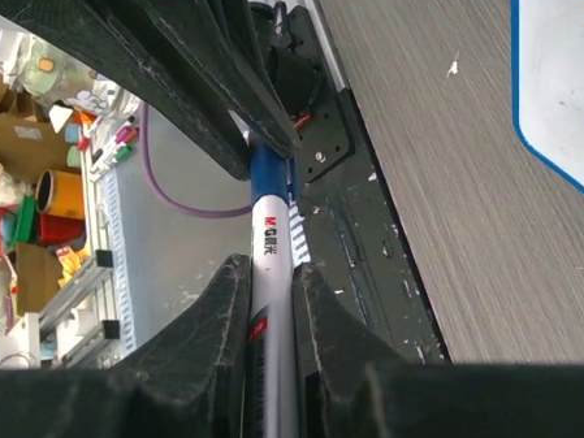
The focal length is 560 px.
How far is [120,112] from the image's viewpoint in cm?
90.1

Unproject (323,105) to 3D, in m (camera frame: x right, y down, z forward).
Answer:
(0.031, -0.115, 0.567)

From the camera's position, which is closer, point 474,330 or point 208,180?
point 474,330

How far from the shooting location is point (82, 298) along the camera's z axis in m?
0.942

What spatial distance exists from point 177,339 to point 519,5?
11.78 inches

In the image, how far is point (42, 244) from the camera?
113.24 inches

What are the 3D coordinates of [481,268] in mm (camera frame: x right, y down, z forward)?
(144, 37, 428)

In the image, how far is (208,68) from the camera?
149 mm

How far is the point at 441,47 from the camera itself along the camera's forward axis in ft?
1.574

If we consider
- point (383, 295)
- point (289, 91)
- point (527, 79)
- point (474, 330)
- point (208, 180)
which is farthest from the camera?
point (208, 180)

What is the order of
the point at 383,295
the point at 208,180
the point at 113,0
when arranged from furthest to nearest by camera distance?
1. the point at 208,180
2. the point at 383,295
3. the point at 113,0

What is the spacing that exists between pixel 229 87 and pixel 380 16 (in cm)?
42.7

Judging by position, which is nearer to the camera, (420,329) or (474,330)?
(474,330)

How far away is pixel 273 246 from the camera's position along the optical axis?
13.7 centimetres

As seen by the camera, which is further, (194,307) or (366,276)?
(366,276)

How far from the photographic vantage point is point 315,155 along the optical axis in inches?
22.37

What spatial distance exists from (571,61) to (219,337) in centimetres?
28.4

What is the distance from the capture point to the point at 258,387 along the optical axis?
10.5cm

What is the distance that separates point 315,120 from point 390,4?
0.132 metres

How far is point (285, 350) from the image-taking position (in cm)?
11.2

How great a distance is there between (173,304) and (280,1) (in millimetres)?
403

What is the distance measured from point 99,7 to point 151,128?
2.458 ft

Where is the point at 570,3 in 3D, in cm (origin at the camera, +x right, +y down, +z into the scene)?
(13.7, -10.7, 27.4)
